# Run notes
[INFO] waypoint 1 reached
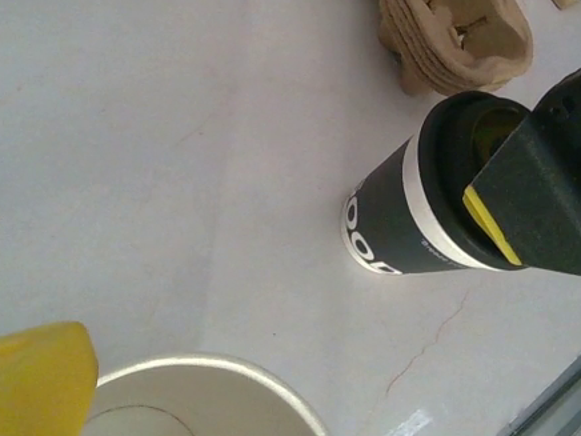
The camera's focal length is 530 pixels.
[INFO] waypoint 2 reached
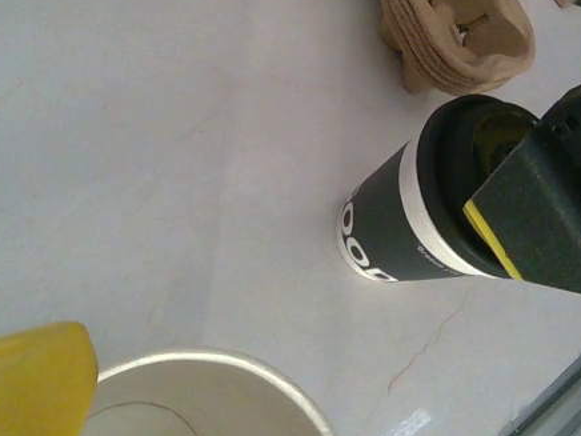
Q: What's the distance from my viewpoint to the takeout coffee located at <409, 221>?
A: Somewhere near 240 mm.
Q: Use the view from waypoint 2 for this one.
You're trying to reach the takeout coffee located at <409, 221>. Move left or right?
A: Hmm, right.
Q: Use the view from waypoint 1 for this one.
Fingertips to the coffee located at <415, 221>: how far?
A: I estimate 151 mm.
